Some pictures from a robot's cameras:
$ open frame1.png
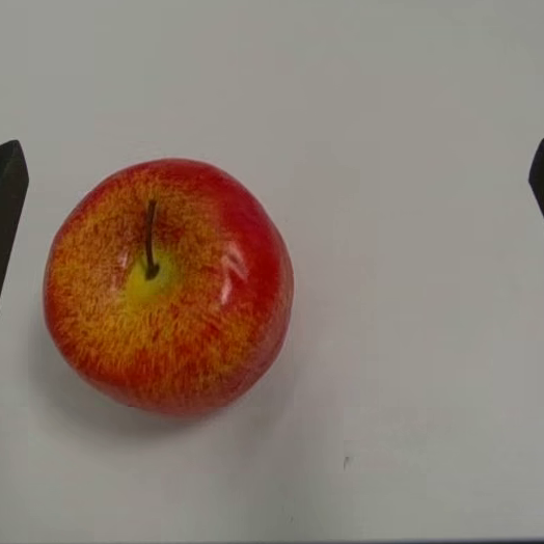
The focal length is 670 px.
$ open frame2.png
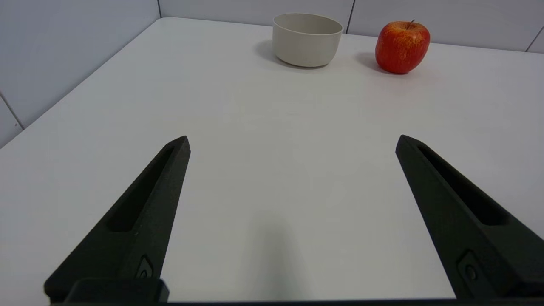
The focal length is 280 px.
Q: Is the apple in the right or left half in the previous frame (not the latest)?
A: Left.
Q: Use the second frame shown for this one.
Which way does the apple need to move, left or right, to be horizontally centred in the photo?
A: Left.
